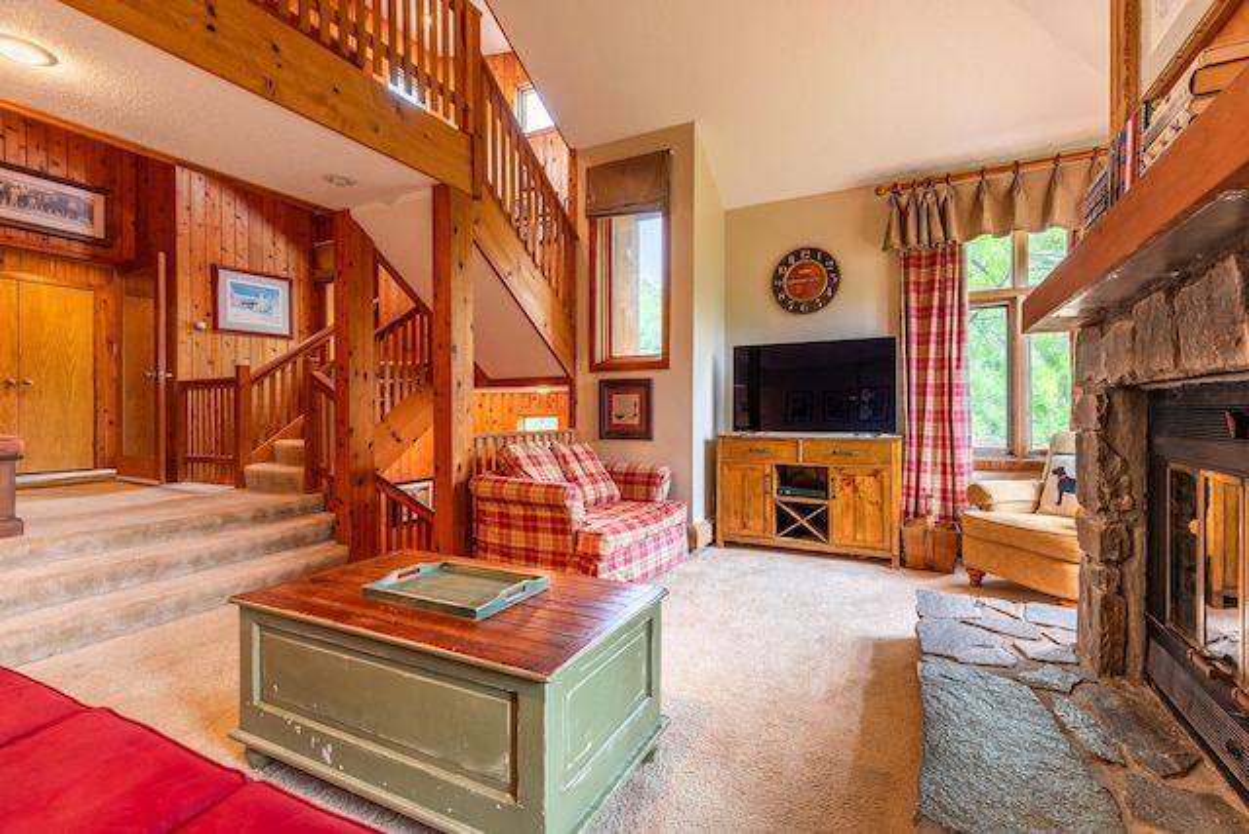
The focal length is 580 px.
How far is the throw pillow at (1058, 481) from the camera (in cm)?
341.8
